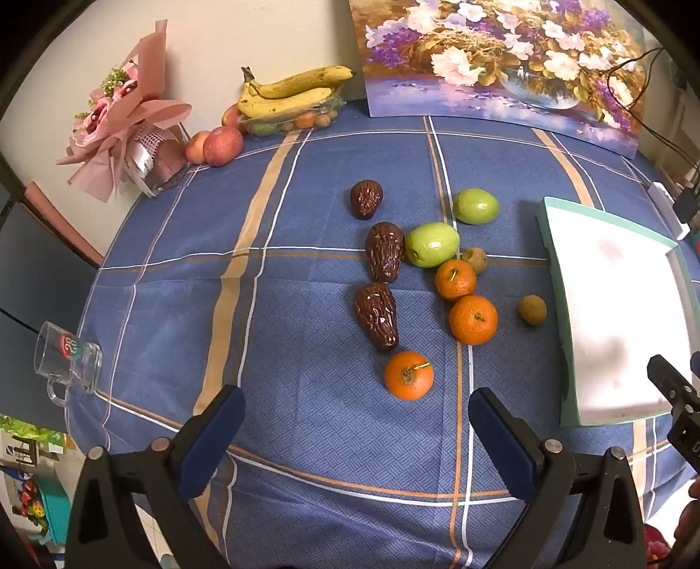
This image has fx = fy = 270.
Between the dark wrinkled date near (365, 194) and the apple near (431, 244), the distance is 94 millimeters.
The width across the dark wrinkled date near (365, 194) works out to 34 millimeters.
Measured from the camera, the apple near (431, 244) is 214 millimeters away.
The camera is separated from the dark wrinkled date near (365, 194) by 259 millimeters.
